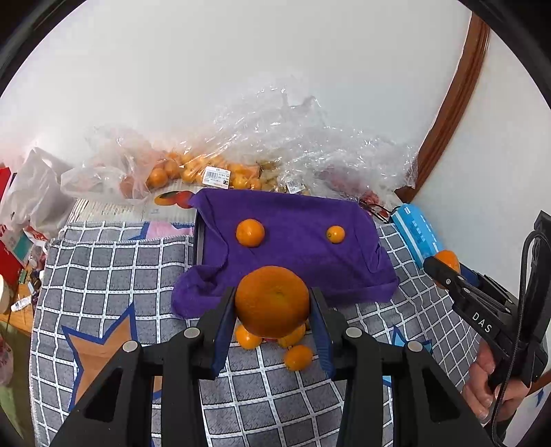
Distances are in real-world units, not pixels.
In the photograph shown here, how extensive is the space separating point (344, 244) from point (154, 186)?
1.273 feet

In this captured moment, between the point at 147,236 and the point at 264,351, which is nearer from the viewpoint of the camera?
the point at 264,351

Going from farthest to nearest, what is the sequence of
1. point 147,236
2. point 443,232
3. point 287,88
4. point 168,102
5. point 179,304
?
point 443,232 > point 287,88 > point 168,102 > point 147,236 > point 179,304

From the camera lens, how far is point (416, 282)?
365 millimetres

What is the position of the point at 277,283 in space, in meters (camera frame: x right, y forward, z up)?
(0.002, 0.103, -0.022)

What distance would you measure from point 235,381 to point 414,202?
2.554 ft

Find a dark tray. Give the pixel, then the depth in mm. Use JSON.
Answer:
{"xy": [198, 241], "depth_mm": 300}

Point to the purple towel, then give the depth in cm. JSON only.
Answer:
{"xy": [296, 248], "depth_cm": 35.7}

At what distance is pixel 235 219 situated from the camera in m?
0.359

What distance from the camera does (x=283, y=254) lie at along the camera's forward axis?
0.342 meters

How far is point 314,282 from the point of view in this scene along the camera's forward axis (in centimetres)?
32.2

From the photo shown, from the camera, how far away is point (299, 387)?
216 mm

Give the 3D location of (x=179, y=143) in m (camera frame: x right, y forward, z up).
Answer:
(-0.196, 0.387, 0.203)

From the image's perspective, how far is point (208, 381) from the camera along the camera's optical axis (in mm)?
194

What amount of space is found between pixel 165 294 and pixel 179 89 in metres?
0.382

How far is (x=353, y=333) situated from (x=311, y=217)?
1.151 ft

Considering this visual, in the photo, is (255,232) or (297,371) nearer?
(297,371)

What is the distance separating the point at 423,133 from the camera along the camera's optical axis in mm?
501

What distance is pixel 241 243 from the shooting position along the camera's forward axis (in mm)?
318
